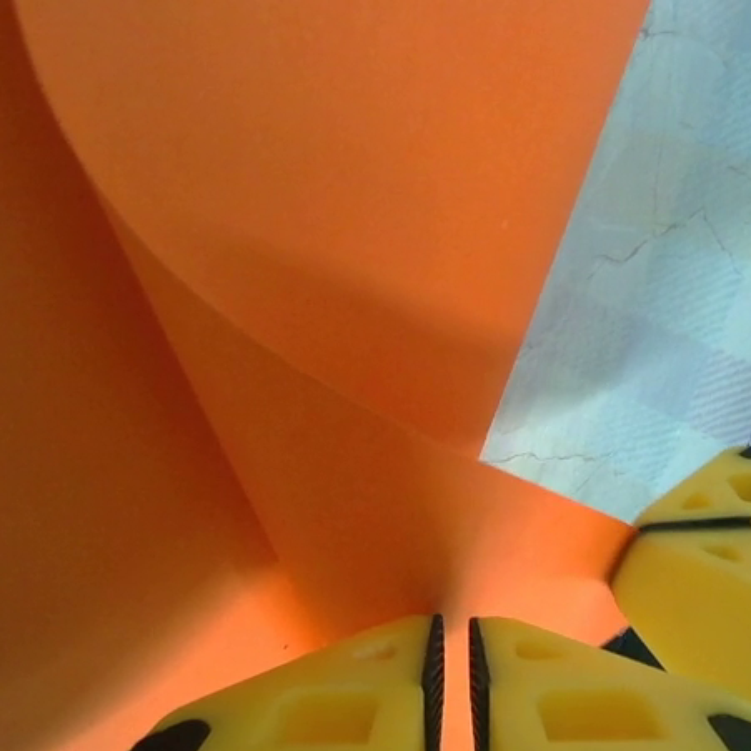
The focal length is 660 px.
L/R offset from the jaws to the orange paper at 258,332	0.022 metres to the left
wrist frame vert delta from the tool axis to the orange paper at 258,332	0.047 metres up
